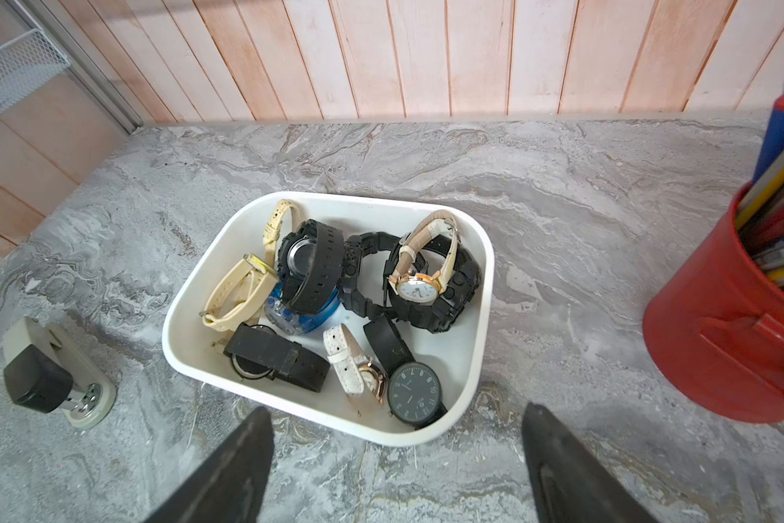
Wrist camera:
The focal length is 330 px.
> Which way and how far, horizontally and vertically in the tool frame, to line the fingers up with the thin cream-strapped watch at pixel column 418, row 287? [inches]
The sideways and vertical offset from the gripper's axis to the thin cream-strapped watch at pixel column 418, row 287 is 0.4 in right and 1.8 in down.
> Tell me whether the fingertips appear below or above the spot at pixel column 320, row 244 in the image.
In the image, the fingertips are below the spot at pixel column 320, row 244.
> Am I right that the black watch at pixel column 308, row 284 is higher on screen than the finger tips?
Yep.
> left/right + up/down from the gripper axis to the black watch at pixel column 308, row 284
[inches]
The sideways and vertical offset from the gripper's axis to the black watch at pixel column 308, row 284 is 2.8 in left and 1.9 in down.
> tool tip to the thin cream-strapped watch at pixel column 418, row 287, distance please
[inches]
The thin cream-strapped watch at pixel column 418, row 287 is 5.5 in away.
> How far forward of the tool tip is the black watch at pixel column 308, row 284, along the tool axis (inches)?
5.6 in forward.
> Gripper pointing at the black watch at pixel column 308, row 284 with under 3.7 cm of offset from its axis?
Nope
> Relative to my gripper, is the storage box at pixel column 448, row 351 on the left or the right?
Right, judging by the image.
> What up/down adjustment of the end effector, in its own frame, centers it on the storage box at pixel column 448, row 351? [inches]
The up/down move of the end effector in its own frame that lines it up with the storage box at pixel column 448, row 351 is 4.1 in down.
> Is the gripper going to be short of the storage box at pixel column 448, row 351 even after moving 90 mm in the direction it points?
Yep
